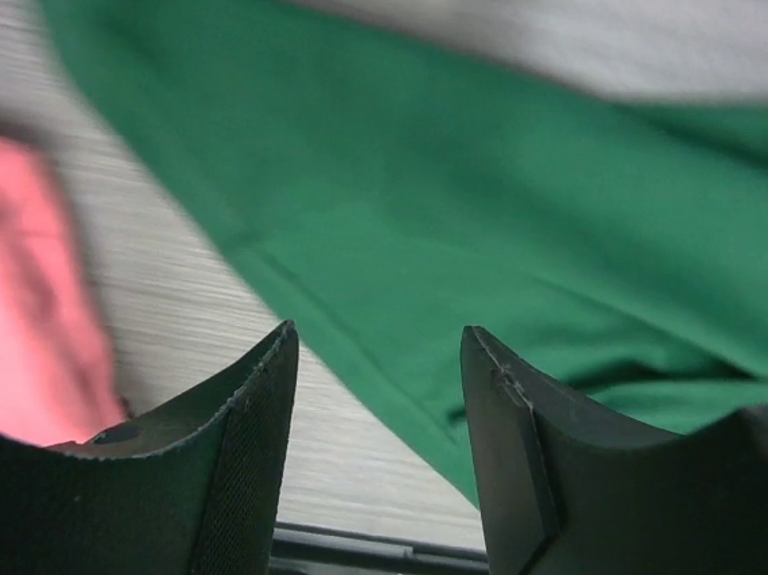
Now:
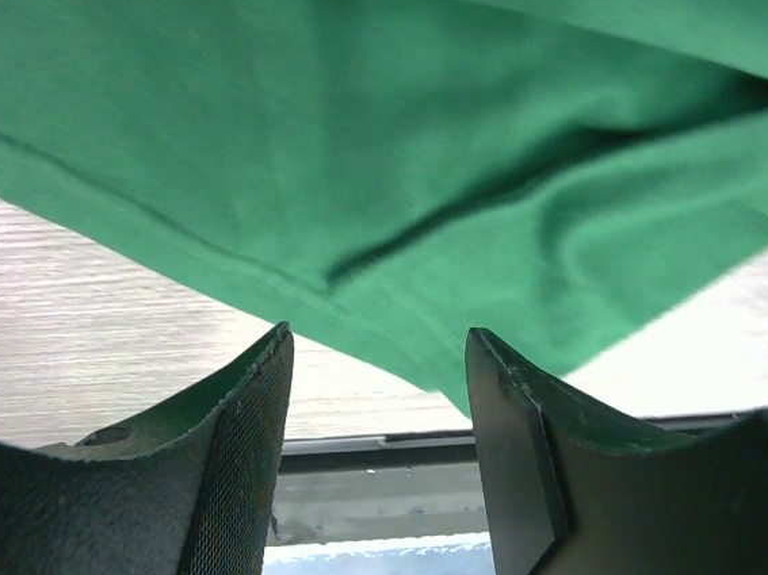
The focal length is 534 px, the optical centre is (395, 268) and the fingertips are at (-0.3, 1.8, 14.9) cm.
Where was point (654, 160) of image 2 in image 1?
[673, 391]
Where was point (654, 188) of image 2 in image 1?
[669, 407]
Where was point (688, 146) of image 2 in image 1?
[693, 389]
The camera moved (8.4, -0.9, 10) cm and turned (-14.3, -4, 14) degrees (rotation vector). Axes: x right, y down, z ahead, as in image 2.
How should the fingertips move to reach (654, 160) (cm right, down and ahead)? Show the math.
In image 1: (673, 391)
Lens distortion: small
With the camera's turn undone = (673, 391) rotated by (14.3, 4, -14) degrees = (725, 182)
Shift in x = 725 - 654 = 71 px
Pixels from centre = 725 - 395 = 330 px
Depth = (focal length * move right - pixels from centre * move ahead) / shift = (534 * 8.4 - 330 * 10) / 71 = (4485.6 - 3300) / 71 = 1185.6 / 71 = 16.7 cm
Right of the camera = (x - centre x) * depth / focal length = (654 - 395) * 16.7 / 534 = 8.1 cm
Down from the camera = (y - centre y) * depth / focal length = (160 - 268) * 16.7 / 534 = -3.4 cm
Offset = (right, down, depth) - fingertips = (8.1, -3.4, 16.7) - (-0.3, 1.8, 14.9) = (8.4, -5.2, 1.8) cm
Is that point where the fingertips would close? no
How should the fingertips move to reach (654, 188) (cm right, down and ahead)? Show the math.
In image 1: (669, 407)
Lens distortion: small
With the camera's turn undone = (669, 407) rotated by (14.3, 4, -14) degrees = (722, 199)
Shift in x = 722 - 654 = 68 px
Pixels from centre = 722 - 395 = 327 px
Depth = (focal length * move right - pixels from centre * move ahead) / shift = (534 * 8.4 - 327 * 10) / 68 = (4485.6 - 3270) / 68 = 1215.6 / 68 = 17.9 cm
Right of the camera = (x - centre x) * depth / focal length = (654 - 395) * 17.9 / 534 = 8.7 cm
Down from the camera = (y - centre y) * depth / focal length = (188 - 268) * 17.9 / 534 = -2.7 cm
Offset = (right, down, depth) - fingertips = (8.7, -2.7, 17.9) - (-0.3, 1.8, 14.9) = (9.0, -4.5, 3.0) cm
Is that point where the fingertips would close? no
